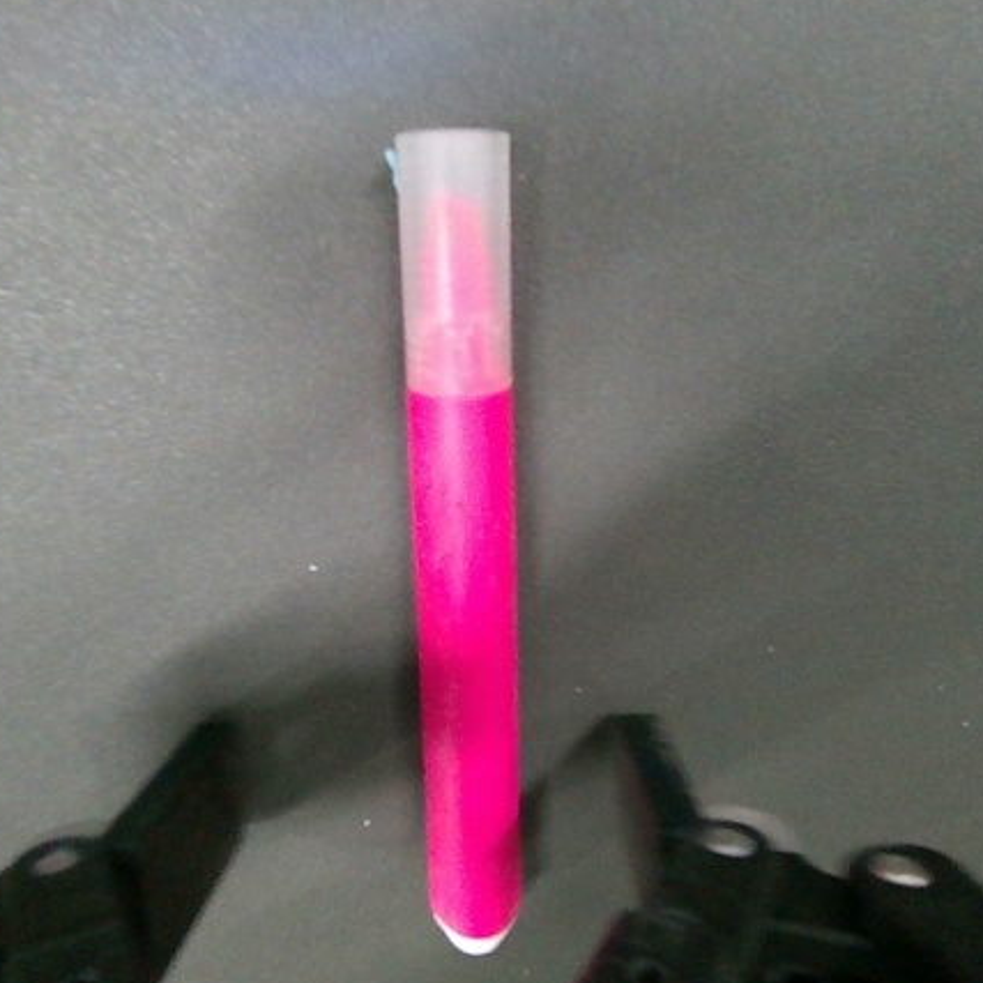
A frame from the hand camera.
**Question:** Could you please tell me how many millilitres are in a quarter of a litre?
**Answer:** 250 millilitres

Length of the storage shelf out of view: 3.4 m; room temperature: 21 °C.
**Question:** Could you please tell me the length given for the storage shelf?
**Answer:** The storage shelf is given as 3.4 m long.

**Question:** Lateral shift needed to align the end effector with the marker at x=461, y=629 in millimetres? Answer in JSON. Positive means left.
**Answer:** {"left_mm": -6}

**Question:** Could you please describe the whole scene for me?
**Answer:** A bright pink marker with a translucent cap lies upright in the frame on a plain dark grey surface. The two black jaws of a gripper reach in from the bottom corners, open on either side of the marker's lower end. A few tiny pale specks are scattered on the surface.

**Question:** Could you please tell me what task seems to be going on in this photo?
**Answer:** A gripper appears to be getting ready to pick up a pink marker from a dark surface.

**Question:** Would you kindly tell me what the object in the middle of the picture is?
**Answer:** A pink marker with a translucent cap

**Question:** by how far is the marker at x=461, y=629 above or below the gripper axis in the wrist cam image
Use millimetres. Answer in JSON. Use signs: + is up.
**Answer:** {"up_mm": 38}

